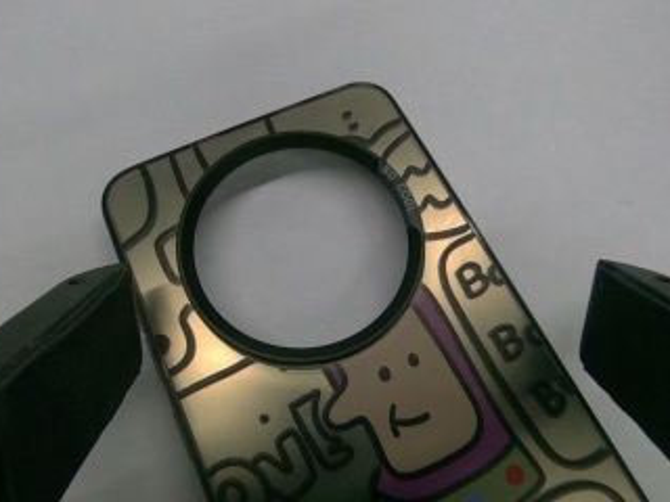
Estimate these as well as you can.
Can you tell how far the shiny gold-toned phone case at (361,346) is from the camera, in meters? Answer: I'd say 0.099 meters.
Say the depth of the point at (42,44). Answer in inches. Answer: That's 5.2 inches.
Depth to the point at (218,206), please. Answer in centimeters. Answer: Somewhere near 11.8 centimeters.
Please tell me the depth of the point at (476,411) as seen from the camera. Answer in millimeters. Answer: Looks like 97 millimeters.
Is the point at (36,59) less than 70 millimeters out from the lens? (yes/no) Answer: No.
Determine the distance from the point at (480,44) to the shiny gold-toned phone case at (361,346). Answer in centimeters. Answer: Approximately 10.3 centimeters.
